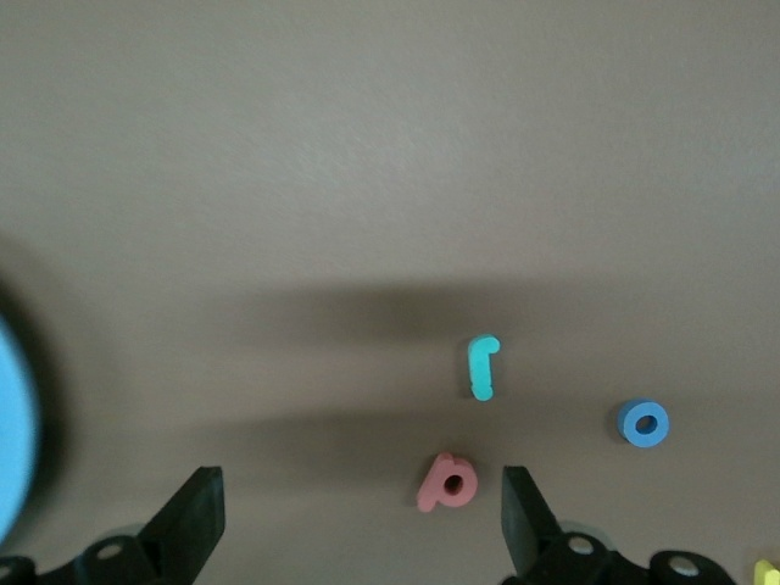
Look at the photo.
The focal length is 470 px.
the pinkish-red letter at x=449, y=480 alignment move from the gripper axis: 4.0 cm right, 4.5 cm down
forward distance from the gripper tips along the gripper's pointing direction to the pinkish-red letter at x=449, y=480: 8.8 cm
